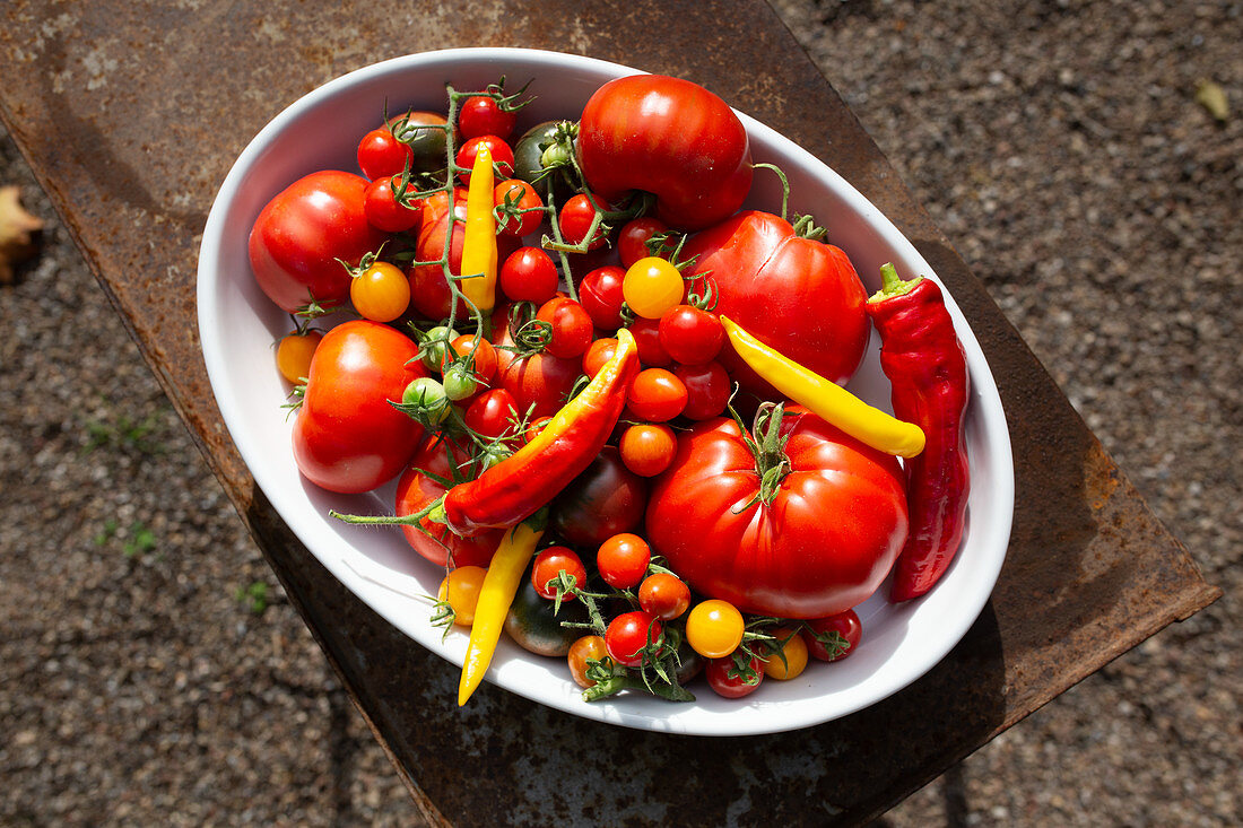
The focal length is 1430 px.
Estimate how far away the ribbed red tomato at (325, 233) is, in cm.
63.3
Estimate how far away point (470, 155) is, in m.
0.640
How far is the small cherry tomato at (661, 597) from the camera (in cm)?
59.5
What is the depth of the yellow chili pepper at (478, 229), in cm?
62.0
